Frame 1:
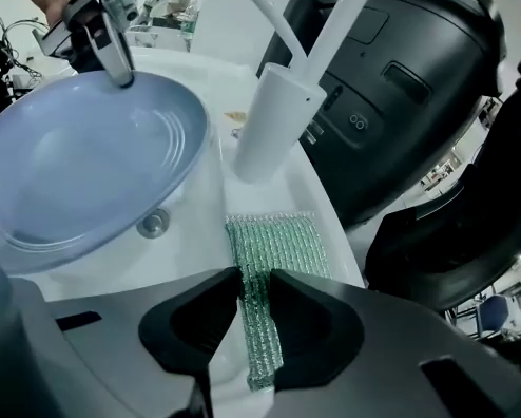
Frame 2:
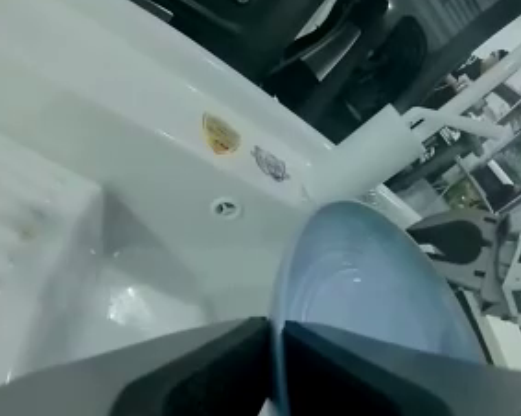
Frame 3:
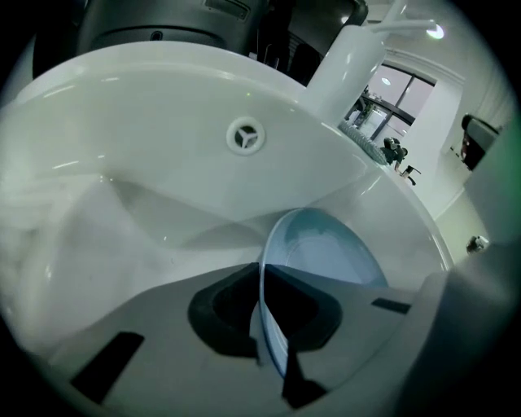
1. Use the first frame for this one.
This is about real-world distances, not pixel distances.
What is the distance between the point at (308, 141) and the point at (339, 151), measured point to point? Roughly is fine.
about 13 centimetres
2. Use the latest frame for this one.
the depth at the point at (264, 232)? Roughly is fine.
about 16 centimetres
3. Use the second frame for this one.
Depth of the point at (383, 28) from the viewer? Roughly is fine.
about 55 centimetres
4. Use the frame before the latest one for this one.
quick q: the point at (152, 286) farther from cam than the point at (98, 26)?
yes
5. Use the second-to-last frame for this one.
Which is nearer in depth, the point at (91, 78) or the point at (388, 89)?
the point at (91, 78)
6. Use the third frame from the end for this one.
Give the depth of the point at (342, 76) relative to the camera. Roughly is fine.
about 35 centimetres
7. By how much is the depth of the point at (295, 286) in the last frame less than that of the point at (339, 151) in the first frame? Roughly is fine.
36 centimetres
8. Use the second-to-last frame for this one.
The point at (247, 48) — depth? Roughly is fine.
about 48 centimetres
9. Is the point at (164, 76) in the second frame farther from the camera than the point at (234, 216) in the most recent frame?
yes
